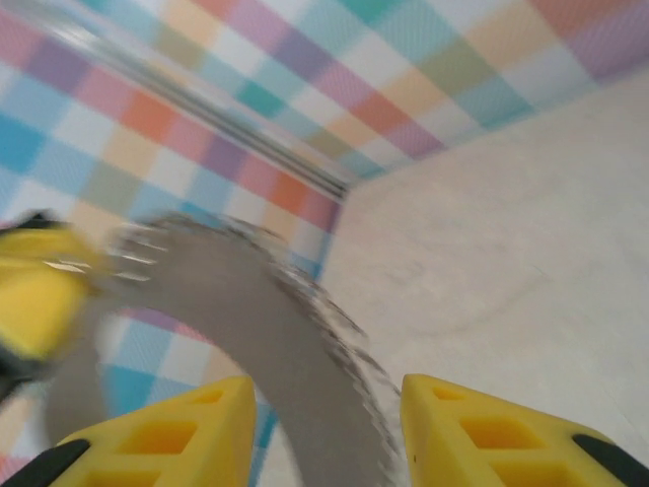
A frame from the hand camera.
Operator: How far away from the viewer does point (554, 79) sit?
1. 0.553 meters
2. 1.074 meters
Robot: 1
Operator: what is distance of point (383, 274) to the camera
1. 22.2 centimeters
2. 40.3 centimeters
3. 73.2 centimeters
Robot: 3
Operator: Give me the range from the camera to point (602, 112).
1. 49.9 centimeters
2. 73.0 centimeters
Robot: 1
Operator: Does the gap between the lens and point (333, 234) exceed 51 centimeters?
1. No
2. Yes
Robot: 2
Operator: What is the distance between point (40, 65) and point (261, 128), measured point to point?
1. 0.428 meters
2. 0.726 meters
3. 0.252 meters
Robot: 1
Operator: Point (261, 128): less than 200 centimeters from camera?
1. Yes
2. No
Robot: 1
